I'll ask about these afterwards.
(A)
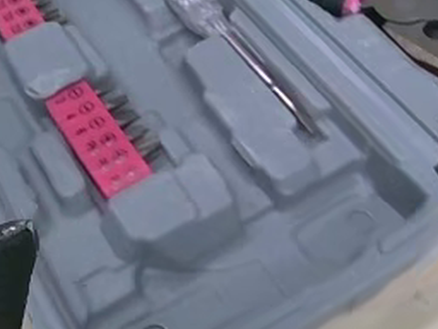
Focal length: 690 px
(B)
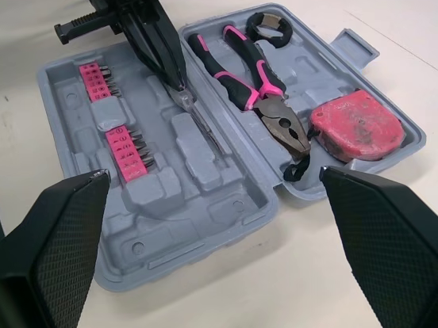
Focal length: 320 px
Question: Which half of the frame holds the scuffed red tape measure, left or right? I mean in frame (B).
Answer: Right

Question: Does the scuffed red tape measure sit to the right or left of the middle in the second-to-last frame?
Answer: Left

